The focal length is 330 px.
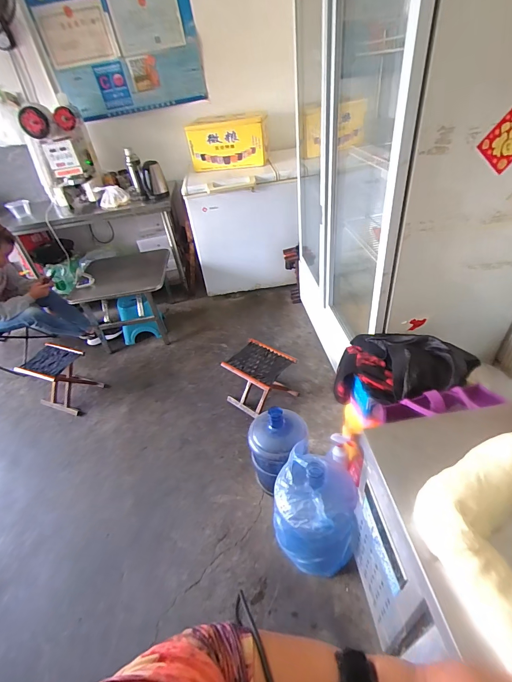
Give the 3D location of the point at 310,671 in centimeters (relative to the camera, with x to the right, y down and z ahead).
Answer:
(5.1, 30.5, 30.5)

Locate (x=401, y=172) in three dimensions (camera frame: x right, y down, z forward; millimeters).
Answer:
(386, -447, 882)

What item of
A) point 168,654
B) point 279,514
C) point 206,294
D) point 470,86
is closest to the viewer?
point 168,654

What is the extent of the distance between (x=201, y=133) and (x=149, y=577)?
2538 mm

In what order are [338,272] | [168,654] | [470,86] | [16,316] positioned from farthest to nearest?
[16,316] → [338,272] → [470,86] → [168,654]

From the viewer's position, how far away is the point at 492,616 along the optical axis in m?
0.450

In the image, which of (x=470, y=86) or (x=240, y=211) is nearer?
(x=470, y=86)

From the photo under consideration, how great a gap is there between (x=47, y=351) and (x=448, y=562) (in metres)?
2.076

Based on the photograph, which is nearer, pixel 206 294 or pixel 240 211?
pixel 240 211

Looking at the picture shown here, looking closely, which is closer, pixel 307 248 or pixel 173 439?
pixel 173 439

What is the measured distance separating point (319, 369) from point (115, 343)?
147.0cm

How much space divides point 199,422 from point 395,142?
1506 mm

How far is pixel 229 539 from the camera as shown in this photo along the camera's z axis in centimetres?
130.9

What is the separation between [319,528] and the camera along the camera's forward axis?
96.8 centimetres

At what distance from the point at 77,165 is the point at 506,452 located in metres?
2.848

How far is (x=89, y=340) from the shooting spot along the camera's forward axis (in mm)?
2434

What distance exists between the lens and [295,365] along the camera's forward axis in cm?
208.4

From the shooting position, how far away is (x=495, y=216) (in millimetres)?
976

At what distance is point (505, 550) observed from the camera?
532 millimetres

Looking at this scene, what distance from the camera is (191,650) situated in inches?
11.46

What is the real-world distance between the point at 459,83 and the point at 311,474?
1.085 meters

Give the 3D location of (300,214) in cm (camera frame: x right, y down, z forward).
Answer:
(28.2, -80.7, 211.0)

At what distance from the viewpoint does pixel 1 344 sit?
2282 millimetres
